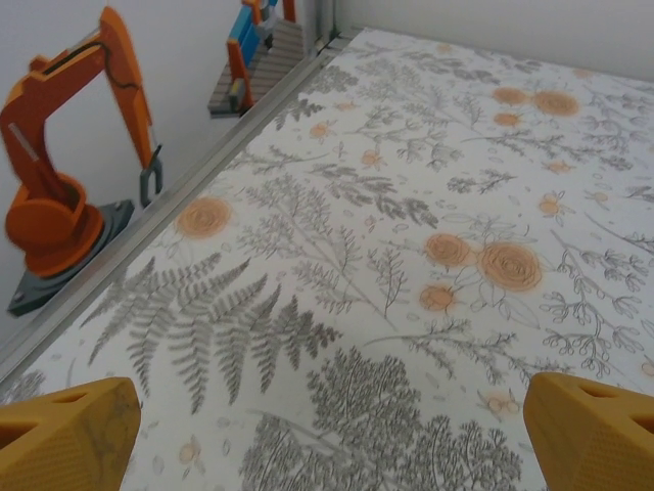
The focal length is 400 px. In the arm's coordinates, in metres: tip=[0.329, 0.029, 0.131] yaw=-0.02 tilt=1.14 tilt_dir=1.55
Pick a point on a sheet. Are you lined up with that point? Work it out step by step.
Sheet: pixel (430, 237)
Spot straight below the gripper: (336, 490)
Error right in the image ≈ 0.069 m
Error up in the image ≈ 0.150 m
Image right, in the arm's axes = (cos(yaw), sin(yaw)) = (cos(-0.02), sin(-0.02)) = (1.000, -0.020)
Image up, in the arm's axes = (-sin(yaw), cos(yaw)) = (0.020, 1.000)
Move = error right × image right + error up × image up = 0.069 × (1.000, -0.020) + 0.150 × (0.020, 1.000) = (0.072, 0.149) m
Goal = tip + move = (0.329, 0.029) + (0.072, 0.149) = (0.401, 0.178) m
Length of the move = √(0.072² + 0.149²) = 0.165 m
Lined up (within 0.02 m)? 0.165 ≥ 0.02, so no
